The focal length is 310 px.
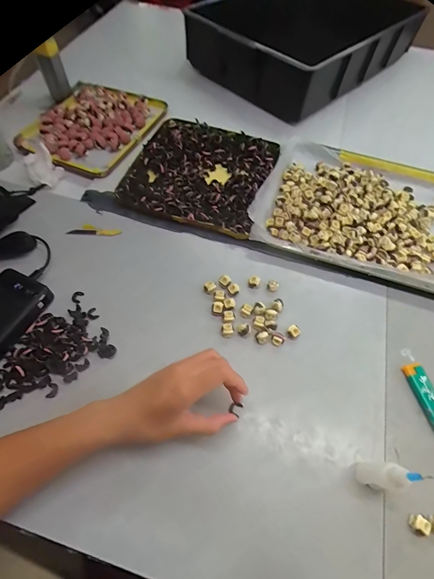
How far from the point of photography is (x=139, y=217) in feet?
1.620

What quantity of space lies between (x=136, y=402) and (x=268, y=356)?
0.567 ft

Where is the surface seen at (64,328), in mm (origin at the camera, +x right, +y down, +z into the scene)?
(-189, 48, 389)

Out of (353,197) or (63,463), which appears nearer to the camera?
(63,463)

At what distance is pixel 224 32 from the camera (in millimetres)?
579

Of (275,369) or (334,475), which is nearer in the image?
(334,475)

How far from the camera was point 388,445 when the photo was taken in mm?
347

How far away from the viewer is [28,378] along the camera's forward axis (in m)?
0.361

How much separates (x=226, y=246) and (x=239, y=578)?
38.0cm

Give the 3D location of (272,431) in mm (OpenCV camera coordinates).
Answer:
(62, 157, 348)

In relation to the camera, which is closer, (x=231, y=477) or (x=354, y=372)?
(x=231, y=477)

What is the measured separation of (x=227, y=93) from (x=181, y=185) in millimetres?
389

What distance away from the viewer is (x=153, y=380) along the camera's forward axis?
1.039 feet

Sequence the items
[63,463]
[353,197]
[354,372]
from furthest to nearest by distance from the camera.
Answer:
[353,197], [354,372], [63,463]

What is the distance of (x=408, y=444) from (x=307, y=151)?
478mm

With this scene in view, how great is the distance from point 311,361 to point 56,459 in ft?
0.963

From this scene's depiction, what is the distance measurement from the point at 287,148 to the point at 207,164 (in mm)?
144

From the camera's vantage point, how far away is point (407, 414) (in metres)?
0.364

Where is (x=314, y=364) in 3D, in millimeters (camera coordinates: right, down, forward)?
(122, 94, 394)

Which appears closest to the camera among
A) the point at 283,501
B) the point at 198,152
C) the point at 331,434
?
the point at 283,501

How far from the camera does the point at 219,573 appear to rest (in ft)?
0.947

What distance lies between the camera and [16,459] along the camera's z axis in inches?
11.18

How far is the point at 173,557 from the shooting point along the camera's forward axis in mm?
292
